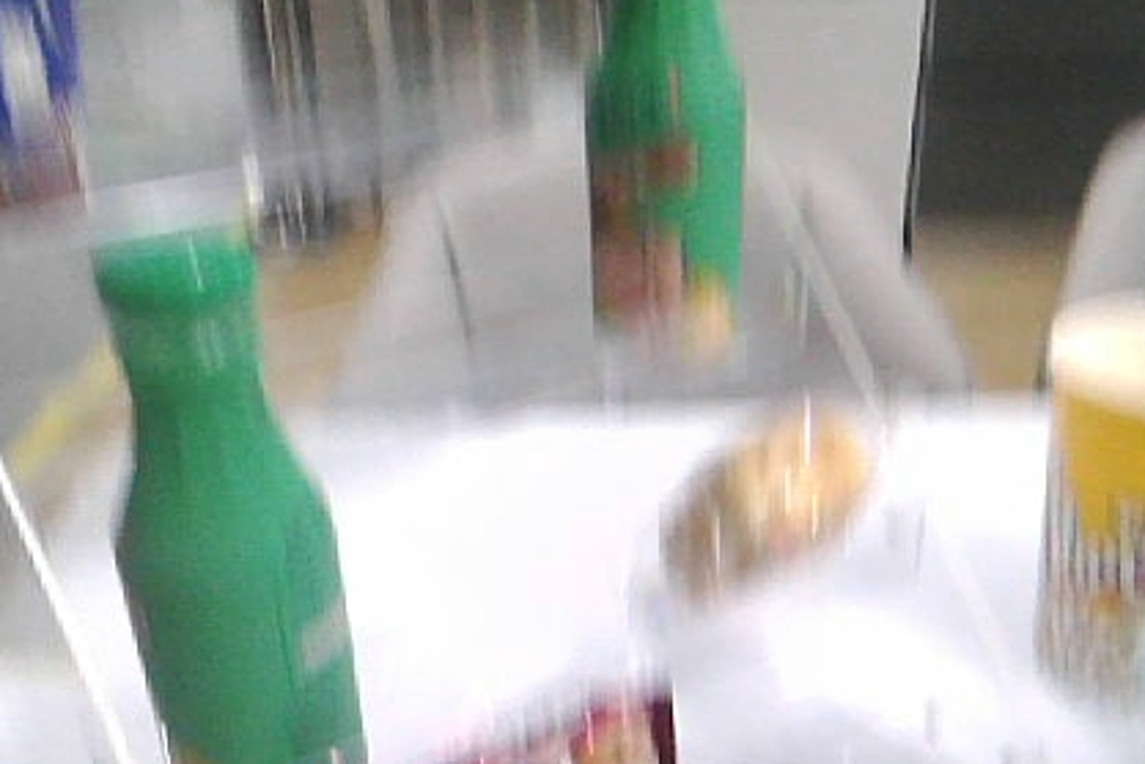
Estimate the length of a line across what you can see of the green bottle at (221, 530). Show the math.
Actual span ~ 6.2 cm
Edges: (115, 548), (327, 513)
Apparent span = sqrt((327 - 115)**2 + (548 - 513)**2) = 215 px
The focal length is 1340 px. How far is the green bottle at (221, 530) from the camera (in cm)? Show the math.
Distance from the camera = focal length * actual span / apparent span = 1340 * 6.2 / 215 = 38.6 cm
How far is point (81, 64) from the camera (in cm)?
47.2
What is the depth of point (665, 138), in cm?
51.8
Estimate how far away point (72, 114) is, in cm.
46.3
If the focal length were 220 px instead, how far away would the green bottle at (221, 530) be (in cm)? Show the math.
Distance from the camera = focal length * actual span / apparent span = 220 * 6.2 / 215 = 6.3 cm
